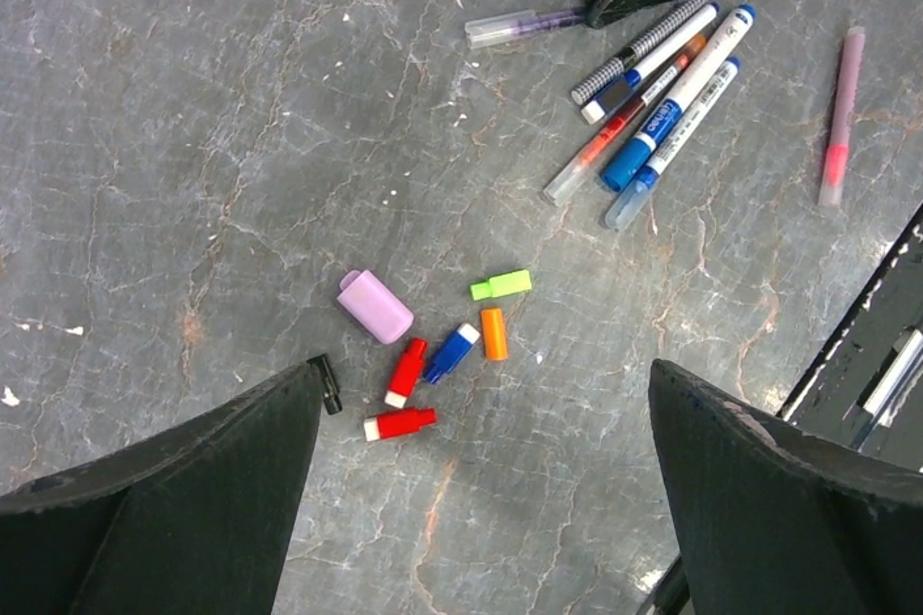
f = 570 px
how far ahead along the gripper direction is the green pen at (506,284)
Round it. The green pen at (506,284) is 14 cm ahead.
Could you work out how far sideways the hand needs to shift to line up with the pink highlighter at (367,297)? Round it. Estimate: 6 cm left.
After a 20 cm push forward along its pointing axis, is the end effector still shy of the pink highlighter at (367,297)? no
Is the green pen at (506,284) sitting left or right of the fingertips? The answer is right.
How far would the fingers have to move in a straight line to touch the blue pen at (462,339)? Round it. roughly 18 cm
